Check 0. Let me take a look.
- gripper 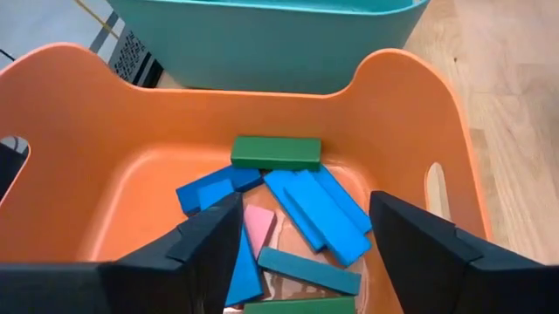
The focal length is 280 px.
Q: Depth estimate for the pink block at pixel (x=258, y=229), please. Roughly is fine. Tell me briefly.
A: Close to 224 mm.
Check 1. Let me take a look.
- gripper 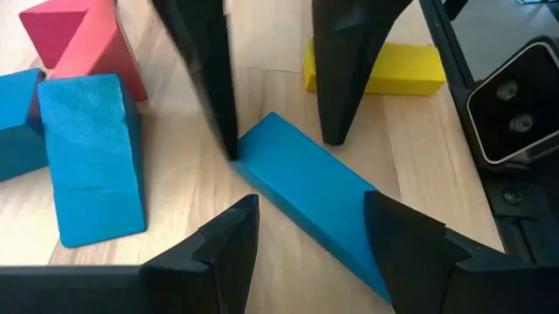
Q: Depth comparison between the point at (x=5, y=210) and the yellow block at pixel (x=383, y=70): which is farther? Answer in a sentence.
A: The yellow block at pixel (x=383, y=70) is deeper.
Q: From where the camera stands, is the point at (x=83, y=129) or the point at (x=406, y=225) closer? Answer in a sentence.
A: I'd say the point at (x=406, y=225).
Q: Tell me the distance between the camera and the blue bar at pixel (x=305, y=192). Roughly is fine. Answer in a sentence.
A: It's roughly 113 mm from the lens.
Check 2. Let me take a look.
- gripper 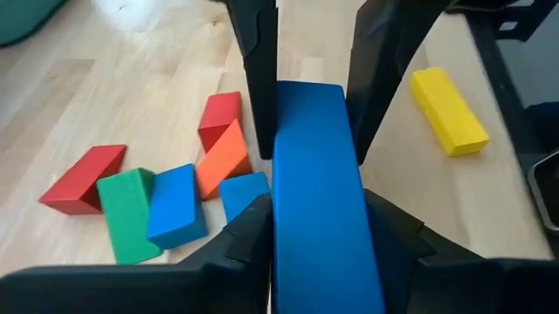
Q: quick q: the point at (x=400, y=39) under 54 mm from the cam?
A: no
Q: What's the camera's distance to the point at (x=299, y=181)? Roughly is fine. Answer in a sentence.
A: It's about 91 mm away.
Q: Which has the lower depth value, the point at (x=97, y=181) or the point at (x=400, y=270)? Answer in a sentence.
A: The point at (x=400, y=270) is nearer.
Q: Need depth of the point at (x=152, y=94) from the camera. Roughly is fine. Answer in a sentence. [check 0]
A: The camera is 230 mm from the point at (x=152, y=94).
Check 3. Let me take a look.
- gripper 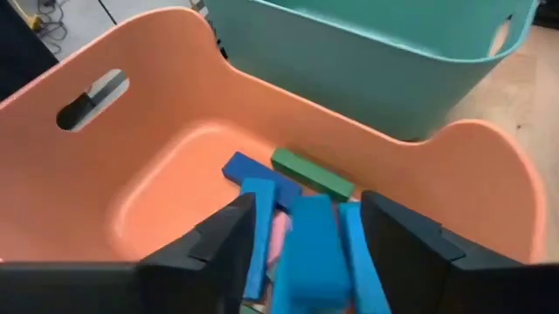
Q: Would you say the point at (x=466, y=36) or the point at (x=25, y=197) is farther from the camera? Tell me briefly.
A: The point at (x=466, y=36).
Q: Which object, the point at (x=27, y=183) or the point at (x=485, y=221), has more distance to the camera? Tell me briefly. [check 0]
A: Farther: the point at (x=27, y=183)
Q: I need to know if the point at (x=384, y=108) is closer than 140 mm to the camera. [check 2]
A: yes
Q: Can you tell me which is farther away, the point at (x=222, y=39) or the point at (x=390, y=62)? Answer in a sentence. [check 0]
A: The point at (x=222, y=39) is further.
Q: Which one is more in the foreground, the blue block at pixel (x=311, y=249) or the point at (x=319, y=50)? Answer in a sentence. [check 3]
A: The blue block at pixel (x=311, y=249) is nearer the lens.
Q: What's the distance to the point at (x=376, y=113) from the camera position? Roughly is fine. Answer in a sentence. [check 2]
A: The camera is 106 mm from the point at (x=376, y=113).
